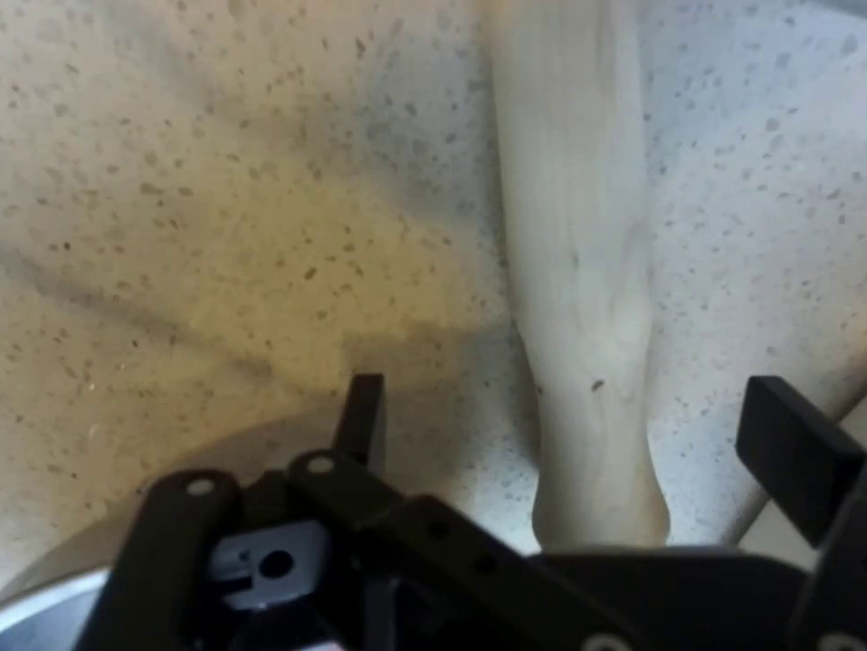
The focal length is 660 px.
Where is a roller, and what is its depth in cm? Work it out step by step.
Pixel: (576, 225)
Edges: (510, 277), (650, 267)
Apparent span = √((650 - 510)² + (277 - 267)²) = 140 px
Actual span ≈ 3.5 cm
Depth = focal length · actual span / apparent span = 660 · 3.5 / 140 = 16.5 cm
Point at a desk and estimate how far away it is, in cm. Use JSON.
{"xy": [170, 225], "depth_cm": 17.8}
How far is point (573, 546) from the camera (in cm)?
19.6
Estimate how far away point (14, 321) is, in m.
0.18
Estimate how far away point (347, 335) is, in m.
0.20
